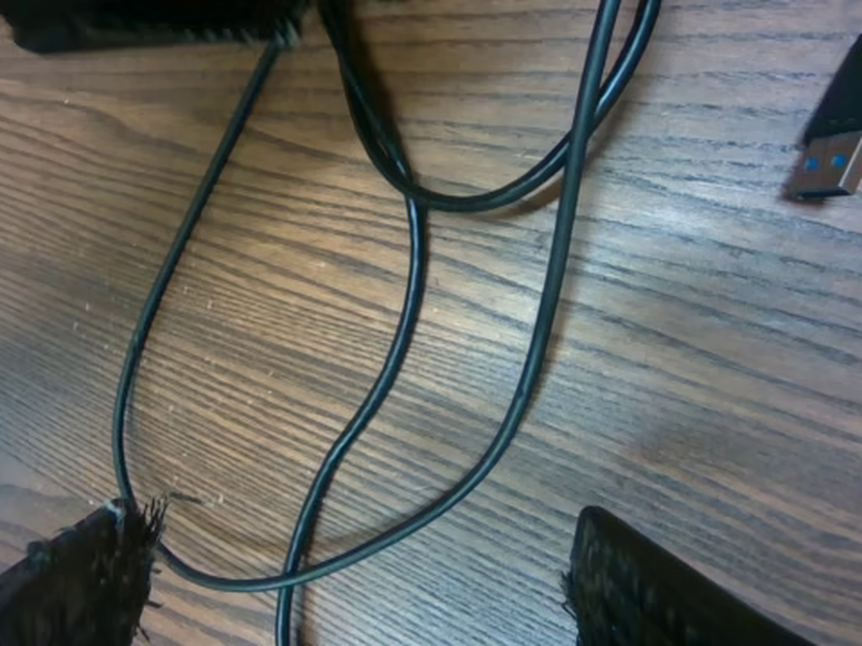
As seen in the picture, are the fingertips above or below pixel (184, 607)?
The fingertips appear above pixel (184, 607) in the picture.
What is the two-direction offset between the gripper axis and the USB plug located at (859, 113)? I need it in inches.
Go 4.0 in right and 2.4 in up.
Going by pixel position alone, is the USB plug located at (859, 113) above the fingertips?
Yes.
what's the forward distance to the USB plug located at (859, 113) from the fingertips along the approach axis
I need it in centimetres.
Estimated 5.5 cm.
